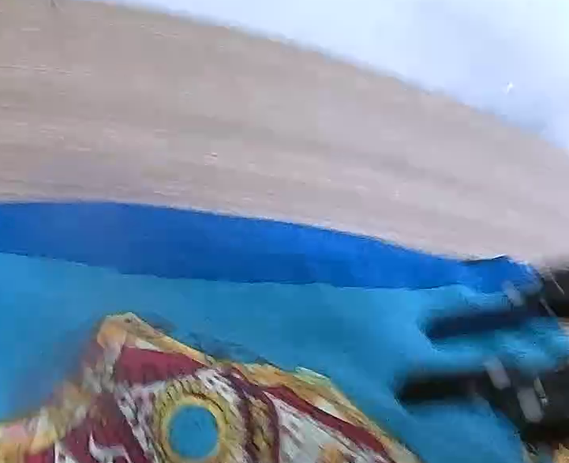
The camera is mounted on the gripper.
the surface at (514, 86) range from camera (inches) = 29.4
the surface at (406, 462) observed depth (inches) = 9.5
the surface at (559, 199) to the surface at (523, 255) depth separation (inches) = 6.4
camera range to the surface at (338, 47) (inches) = 24.4
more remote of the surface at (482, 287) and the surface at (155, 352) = surface at (482, 287)
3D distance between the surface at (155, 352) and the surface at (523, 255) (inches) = 13.2
